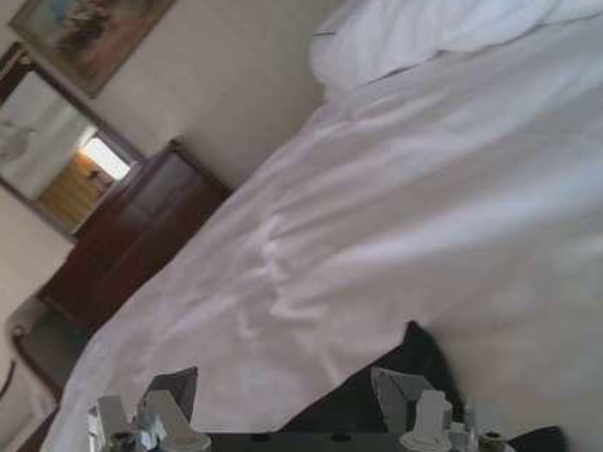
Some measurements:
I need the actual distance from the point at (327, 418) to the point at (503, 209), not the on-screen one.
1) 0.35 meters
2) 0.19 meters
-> 2
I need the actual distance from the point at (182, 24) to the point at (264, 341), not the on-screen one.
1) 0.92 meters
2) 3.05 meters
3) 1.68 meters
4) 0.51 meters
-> 2
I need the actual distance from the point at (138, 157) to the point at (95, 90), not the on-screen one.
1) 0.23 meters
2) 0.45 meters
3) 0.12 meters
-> 2
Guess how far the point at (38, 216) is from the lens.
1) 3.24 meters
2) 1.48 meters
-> 1
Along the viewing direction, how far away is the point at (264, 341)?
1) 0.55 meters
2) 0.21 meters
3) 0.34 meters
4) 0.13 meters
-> 1
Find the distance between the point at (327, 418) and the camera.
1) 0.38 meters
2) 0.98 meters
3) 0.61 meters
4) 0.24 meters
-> 1
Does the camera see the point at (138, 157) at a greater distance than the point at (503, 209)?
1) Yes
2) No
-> 1
